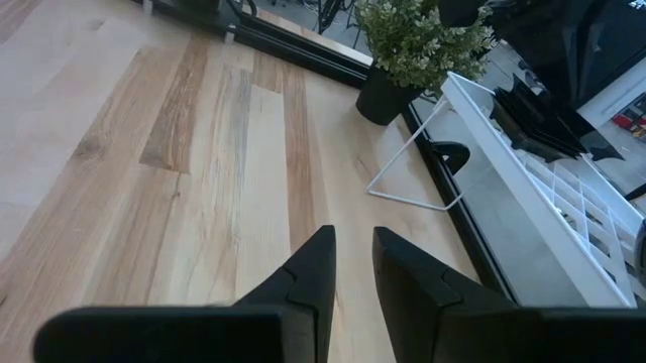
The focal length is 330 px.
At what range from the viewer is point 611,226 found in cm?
22.4

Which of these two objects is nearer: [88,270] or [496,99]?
[88,270]

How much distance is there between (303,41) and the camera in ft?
1.74

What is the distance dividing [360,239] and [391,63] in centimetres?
21.7

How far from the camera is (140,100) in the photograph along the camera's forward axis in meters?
0.31

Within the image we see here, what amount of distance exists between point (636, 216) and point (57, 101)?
1.523 ft

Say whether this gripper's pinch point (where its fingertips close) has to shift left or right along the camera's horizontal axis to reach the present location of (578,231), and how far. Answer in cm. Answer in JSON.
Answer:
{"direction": "right", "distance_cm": 15.0}

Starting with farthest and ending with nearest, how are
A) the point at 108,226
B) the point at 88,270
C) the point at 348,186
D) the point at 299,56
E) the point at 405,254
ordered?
1. the point at 299,56
2. the point at 348,186
3. the point at 108,226
4. the point at 88,270
5. the point at 405,254

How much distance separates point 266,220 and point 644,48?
534.8cm

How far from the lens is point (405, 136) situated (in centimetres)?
51.8

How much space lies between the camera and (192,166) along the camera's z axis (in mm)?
282

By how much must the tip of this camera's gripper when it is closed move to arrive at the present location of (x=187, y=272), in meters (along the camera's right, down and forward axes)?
(-0.099, 0.042, 0.110)

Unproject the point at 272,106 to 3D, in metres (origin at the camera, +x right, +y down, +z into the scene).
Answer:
(-0.059, -0.094, 0.403)

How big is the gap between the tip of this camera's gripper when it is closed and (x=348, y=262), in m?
0.18

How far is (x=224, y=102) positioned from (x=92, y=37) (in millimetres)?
147

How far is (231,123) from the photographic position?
345 mm

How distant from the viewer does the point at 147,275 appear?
206mm

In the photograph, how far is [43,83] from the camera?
0.27 metres

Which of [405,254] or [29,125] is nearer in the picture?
[405,254]

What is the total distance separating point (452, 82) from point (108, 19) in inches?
14.97

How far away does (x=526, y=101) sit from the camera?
0.810 ft

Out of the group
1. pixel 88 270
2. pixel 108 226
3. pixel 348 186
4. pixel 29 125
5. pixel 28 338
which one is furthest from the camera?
pixel 348 186

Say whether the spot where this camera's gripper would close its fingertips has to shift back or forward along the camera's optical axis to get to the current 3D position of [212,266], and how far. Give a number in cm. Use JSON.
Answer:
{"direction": "forward", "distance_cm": 12.0}

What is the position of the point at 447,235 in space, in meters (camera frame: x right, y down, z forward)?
(0.149, 0.062, 0.381)

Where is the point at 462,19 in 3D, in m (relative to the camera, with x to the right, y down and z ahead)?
(0.120, -0.137, 0.273)

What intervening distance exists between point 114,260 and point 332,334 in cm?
15.3

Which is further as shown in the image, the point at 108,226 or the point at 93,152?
the point at 93,152
